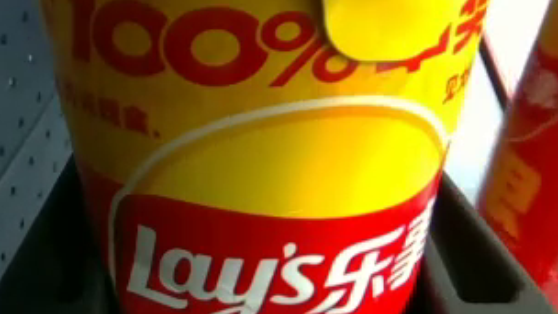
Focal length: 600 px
how far apart pixel (542, 166) and the can at (276, 173)
a) 0.14 metres
b) 0.24 metres
-> a
Distance of the can at (276, 173) from camera < 0.03 metres?
a) No
b) Yes
-> a
is the camera less than 0.1 metres away from pixel (542, 166)
a) No
b) Yes
-> a
Estimate how far from the lens pixel (169, 221) is.
a) 0.10 metres
b) 0.07 metres
c) 0.15 metres
-> b
How long would a straight line from pixel (546, 129) to pixel (169, 221) be?
a) 0.14 metres
b) 0.66 metres
c) 0.31 metres
d) 0.07 metres
-> a
What is the distance between the camera and pixel (546, 129)?
a) 0.29 metres
b) 0.18 metres
-> b
Let me know the depth of pixel (90, 19).
a) 0.06 metres
b) 0.10 metres
c) 0.29 metres
d) 0.17 metres
-> a
